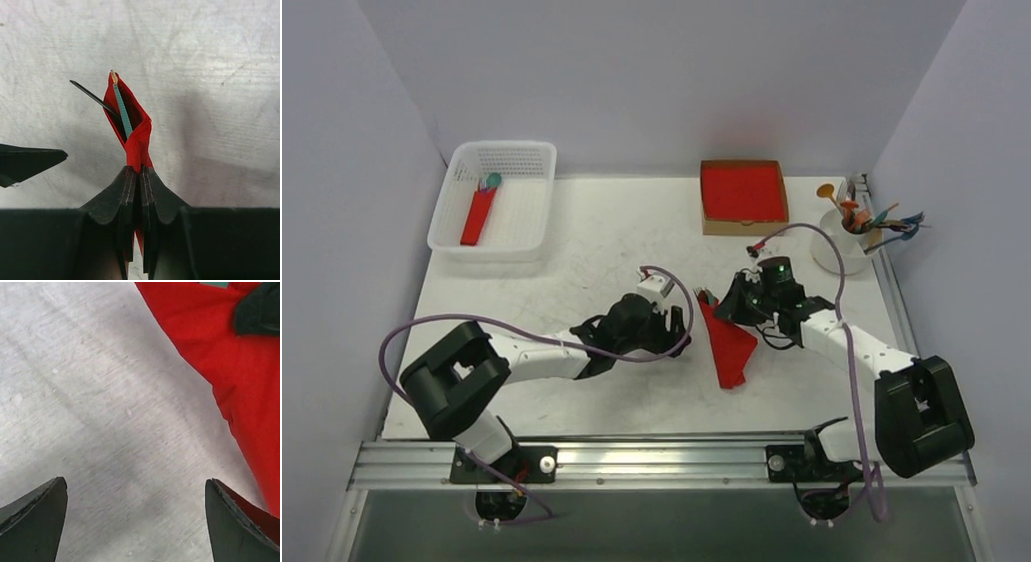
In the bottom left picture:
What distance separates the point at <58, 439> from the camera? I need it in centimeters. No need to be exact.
Its depth is about 19 cm.
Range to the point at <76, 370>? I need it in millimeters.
205 mm or so.
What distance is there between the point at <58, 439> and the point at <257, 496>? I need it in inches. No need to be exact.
Best guess: 6 in.
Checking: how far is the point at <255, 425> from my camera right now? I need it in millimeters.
182 mm from the camera.
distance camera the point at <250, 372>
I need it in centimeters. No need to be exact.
It's roughly 17 cm from the lens.
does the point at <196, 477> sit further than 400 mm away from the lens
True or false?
false
